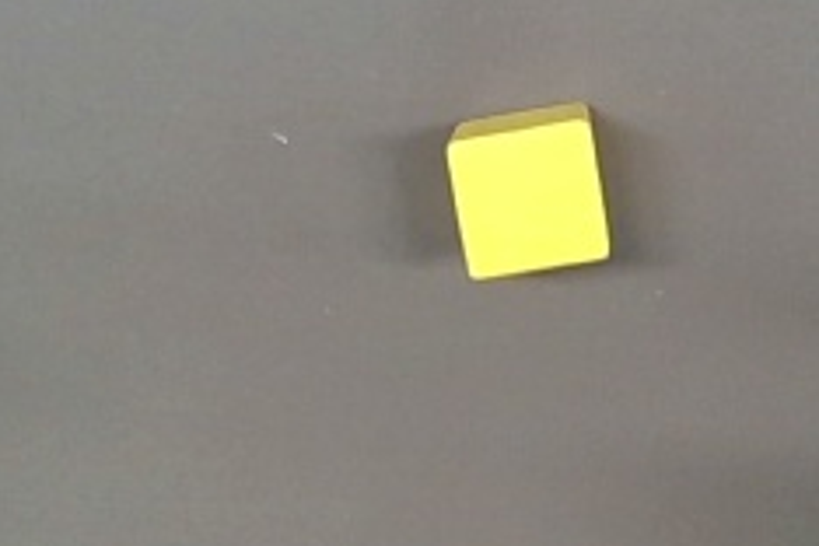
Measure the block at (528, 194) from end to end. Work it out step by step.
Physical size: about 5.5 cm
Endpoints: (514, 112), (541, 271)
Size in pixels = sqrt((541 - 514)^2 + (271 - 112)^2) = 161 px
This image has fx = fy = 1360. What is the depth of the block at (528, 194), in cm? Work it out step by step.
Depth = focal length * physical size / size in pixels = 1360 * 5.5 / 161 = 46.5 cm
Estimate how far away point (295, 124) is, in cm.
50.9
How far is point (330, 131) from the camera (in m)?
0.509
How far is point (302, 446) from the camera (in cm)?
54.1
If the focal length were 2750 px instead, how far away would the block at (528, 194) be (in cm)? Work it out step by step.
Depth = focal length * physical size / size in pixels = 2750 * 5.5 / 161 = 93.9 cm
